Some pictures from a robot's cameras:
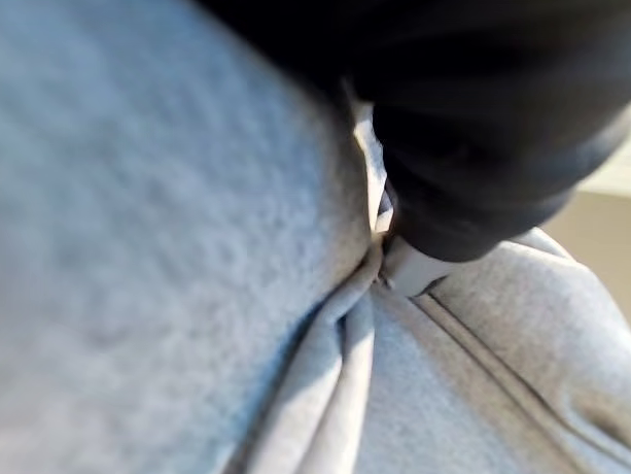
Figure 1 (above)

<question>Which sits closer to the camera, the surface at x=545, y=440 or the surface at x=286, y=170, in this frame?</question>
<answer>surface at x=286, y=170</answer>
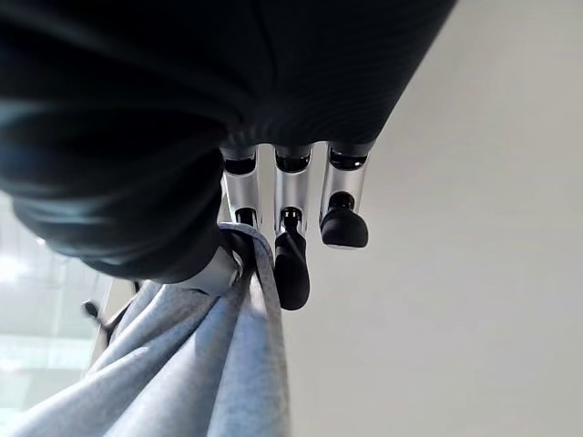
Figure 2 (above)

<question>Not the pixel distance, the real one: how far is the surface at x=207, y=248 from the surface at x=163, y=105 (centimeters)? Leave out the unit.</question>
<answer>4.0</answer>
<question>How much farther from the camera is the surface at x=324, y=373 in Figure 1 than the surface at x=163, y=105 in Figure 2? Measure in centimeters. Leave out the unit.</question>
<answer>2.0</answer>
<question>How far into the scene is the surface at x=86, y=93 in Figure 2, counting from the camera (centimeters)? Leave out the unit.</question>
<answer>4.5</answer>
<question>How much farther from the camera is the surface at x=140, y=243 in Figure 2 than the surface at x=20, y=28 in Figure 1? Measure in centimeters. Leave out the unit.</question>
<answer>3.3</answer>
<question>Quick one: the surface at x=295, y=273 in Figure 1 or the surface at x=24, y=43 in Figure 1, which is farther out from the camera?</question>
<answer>surface at x=295, y=273 in Figure 1</answer>
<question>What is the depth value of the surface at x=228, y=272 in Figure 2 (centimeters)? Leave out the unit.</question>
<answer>10.2</answer>
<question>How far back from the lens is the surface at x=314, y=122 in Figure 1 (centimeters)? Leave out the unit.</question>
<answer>6.0</answer>
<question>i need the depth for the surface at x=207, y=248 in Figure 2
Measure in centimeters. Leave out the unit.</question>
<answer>8.1</answer>
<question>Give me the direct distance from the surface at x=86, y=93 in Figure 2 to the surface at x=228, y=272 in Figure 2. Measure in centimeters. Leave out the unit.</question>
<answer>6.9</answer>
